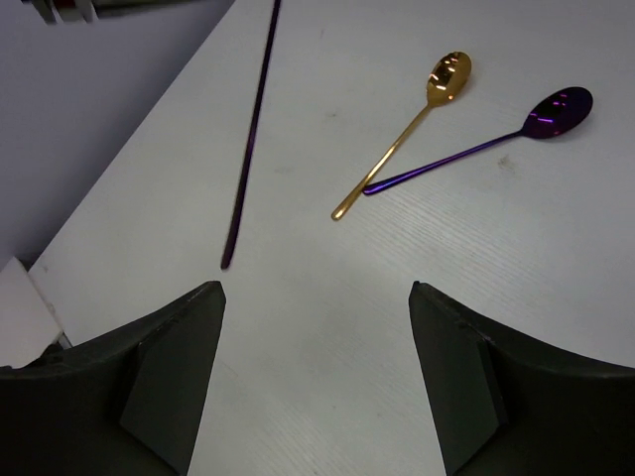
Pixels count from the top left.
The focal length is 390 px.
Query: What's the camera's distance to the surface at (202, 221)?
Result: 18.4 inches
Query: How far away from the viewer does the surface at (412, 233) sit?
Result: 14.2 inches
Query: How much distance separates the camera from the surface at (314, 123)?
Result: 17.7 inches
